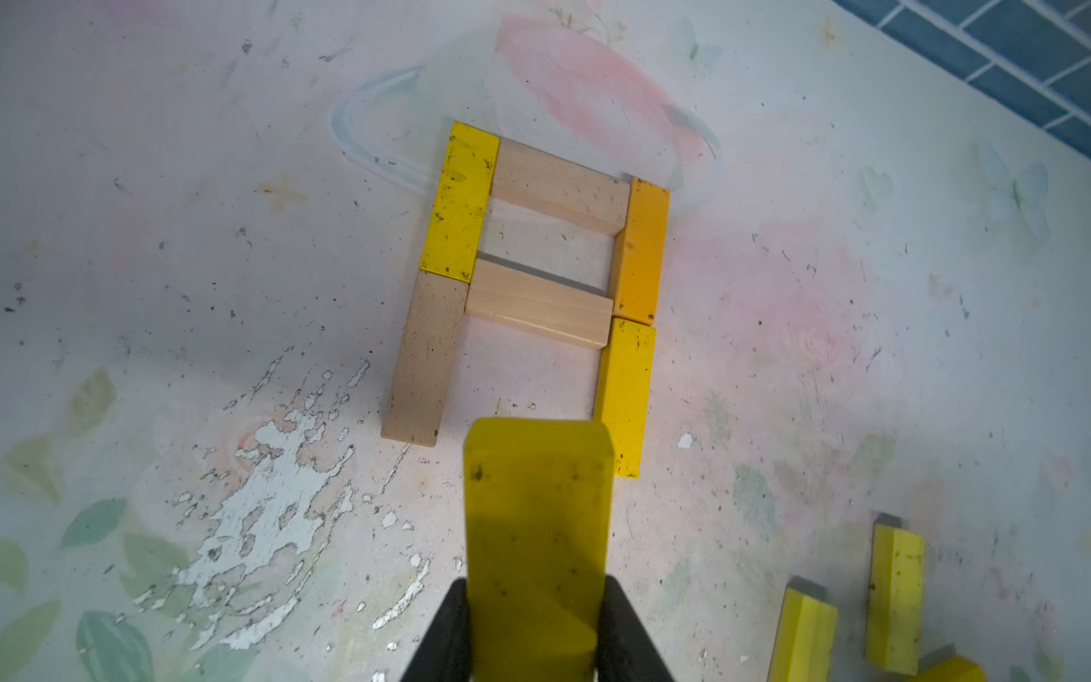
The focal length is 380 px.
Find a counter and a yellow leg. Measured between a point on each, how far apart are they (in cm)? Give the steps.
Counter: pixel (177, 265), depth ≈ 19.8 cm
Yellow leg: pixel (626, 395), depth ≈ 23.7 cm
Offset in the image plane ≈ 25.1 cm
Depth offset = 23.7 - 19.8 = 3.9 cm
Straight-line distance = √(offset in the image plane² + depth offset²) = √(25.1² + 3.9²) = 25.4 cm
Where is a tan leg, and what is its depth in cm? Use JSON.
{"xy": [422, 361], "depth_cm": 21.0}
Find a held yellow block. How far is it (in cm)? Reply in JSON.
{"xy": [533, 507], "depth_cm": 7.4}
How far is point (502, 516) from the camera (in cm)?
7.5
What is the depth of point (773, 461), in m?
0.273
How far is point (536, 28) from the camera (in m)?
0.267
